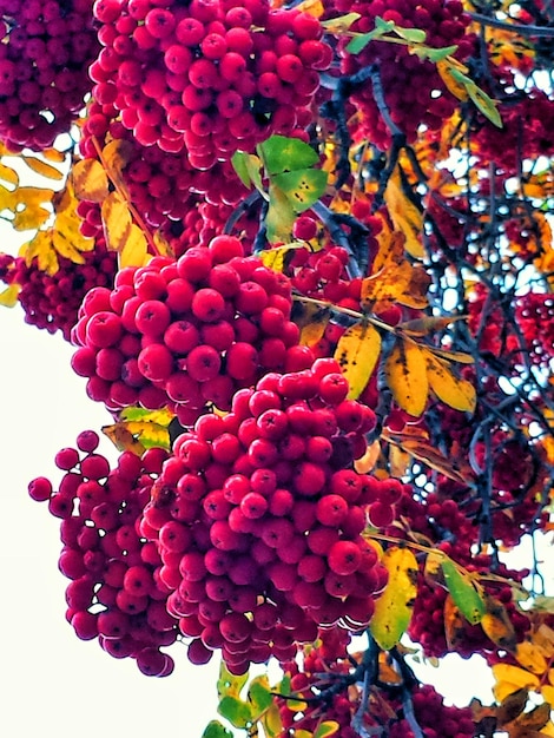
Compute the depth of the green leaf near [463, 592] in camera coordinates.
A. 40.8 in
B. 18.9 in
B
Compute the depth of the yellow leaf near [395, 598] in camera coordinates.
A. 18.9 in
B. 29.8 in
A
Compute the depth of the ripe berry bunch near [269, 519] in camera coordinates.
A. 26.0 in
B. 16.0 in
B
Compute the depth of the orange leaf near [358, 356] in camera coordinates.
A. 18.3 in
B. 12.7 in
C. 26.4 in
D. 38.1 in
A
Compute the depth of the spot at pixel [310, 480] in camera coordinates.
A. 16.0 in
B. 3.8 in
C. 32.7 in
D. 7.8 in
A
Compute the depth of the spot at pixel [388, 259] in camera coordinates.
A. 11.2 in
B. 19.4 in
B
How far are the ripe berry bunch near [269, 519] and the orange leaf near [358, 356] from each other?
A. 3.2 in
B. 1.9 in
A
